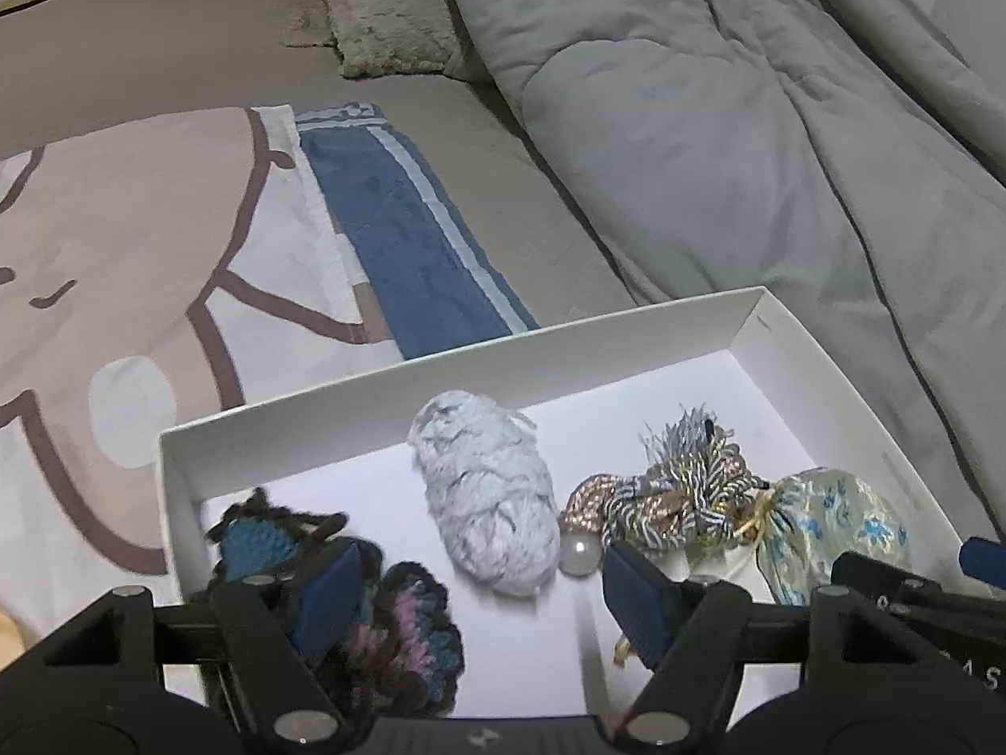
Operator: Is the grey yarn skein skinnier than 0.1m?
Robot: Yes
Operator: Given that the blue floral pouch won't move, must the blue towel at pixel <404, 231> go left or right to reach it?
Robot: Right
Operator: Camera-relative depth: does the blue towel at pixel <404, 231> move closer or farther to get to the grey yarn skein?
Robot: Closer
